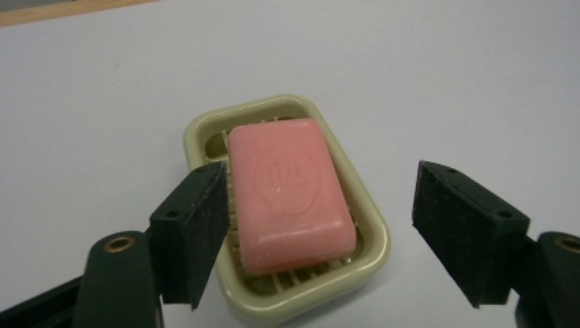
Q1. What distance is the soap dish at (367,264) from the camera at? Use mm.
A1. 137 mm

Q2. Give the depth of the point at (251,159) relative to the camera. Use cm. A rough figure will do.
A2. 15 cm

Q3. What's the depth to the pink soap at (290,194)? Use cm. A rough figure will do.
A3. 14 cm

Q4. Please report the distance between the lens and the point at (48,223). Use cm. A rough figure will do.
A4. 17 cm

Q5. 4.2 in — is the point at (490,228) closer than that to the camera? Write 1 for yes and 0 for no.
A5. 1

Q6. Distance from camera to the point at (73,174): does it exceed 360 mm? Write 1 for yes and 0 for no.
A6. 0

